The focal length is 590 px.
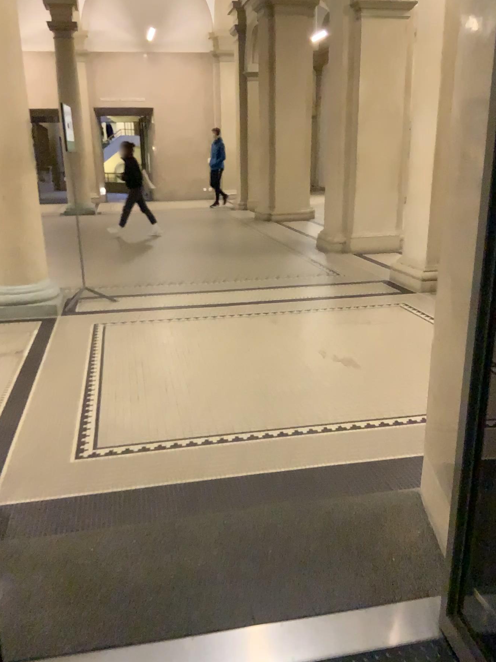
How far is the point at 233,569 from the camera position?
209 centimetres

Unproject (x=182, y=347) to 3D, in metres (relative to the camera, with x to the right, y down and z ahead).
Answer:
(-0.49, 0.12, 4.50)

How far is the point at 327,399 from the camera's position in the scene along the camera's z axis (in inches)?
139

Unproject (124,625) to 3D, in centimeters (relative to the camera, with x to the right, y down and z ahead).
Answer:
(-38, 92, 185)

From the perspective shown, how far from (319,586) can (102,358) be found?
2670mm

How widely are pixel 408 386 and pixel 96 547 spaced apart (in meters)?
2.21

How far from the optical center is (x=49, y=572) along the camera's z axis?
81.5 inches

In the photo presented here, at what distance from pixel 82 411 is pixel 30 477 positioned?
2.45 ft

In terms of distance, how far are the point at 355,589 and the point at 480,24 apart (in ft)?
5.91

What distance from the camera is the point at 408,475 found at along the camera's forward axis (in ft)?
8.90

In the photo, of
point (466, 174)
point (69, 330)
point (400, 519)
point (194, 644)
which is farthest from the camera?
point (69, 330)

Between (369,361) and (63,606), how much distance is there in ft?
8.89

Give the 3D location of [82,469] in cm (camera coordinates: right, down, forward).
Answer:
(-76, 64, 275)

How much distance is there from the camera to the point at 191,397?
3.58 m

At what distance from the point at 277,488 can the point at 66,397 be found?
1.58 meters

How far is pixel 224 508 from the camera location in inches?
97.6

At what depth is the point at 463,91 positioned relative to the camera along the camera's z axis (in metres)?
1.88

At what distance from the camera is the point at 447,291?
2.03m

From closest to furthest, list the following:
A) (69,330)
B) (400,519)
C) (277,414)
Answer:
(400,519)
(277,414)
(69,330)

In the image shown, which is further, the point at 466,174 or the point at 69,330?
the point at 69,330

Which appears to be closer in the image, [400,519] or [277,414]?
[400,519]

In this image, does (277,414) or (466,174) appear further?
(277,414)

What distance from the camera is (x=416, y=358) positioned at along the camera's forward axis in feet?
13.5
